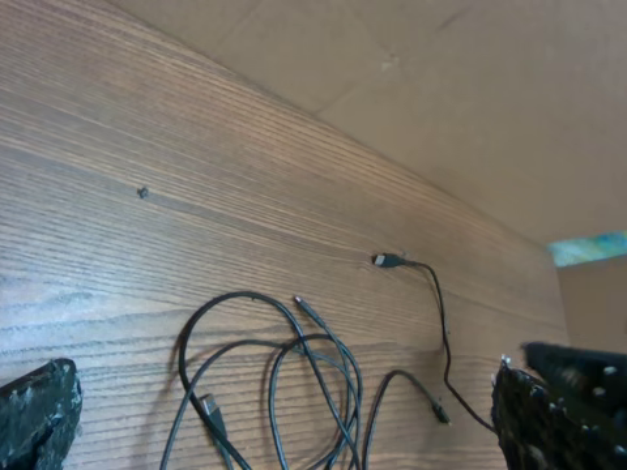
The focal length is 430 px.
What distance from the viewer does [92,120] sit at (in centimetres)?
33.2

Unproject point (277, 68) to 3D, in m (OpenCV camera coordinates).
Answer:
(-0.038, -0.177, 0.449)

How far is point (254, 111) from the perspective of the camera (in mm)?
456

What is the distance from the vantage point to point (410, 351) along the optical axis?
539 mm

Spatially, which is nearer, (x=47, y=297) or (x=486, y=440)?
(x=47, y=297)

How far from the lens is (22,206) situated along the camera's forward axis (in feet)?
0.93

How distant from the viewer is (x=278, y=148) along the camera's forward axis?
0.47 m

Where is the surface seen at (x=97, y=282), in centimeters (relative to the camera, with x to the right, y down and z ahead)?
(-15.9, 3.5, 30.5)

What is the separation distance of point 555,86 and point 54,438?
54.6 cm

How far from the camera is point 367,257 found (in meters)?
0.53

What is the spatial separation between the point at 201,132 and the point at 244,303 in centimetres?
16.8

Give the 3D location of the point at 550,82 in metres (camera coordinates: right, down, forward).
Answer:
(0.258, -0.166, 0.472)

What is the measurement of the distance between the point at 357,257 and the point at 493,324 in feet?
1.09

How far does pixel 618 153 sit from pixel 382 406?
475 millimetres

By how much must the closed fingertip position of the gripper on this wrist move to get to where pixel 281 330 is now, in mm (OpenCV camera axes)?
(-26, 59, 314)

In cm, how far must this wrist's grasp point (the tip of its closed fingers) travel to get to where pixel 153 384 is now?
26.0

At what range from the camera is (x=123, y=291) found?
316 mm

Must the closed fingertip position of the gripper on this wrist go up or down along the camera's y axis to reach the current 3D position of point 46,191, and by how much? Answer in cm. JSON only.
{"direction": "up", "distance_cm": 6.6}

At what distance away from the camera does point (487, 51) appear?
1.413 feet

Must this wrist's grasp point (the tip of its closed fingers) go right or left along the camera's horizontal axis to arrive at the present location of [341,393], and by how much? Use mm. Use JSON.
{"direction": "right", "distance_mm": 34}

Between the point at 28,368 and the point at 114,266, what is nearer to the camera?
the point at 28,368

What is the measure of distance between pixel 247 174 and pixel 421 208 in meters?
0.31

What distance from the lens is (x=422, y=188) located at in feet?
2.15

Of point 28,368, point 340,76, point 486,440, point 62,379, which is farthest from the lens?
point 486,440

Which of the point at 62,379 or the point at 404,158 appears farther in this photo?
the point at 404,158

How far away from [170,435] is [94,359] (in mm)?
81

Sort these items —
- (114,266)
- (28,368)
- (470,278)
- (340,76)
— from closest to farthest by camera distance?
(28,368), (114,266), (340,76), (470,278)
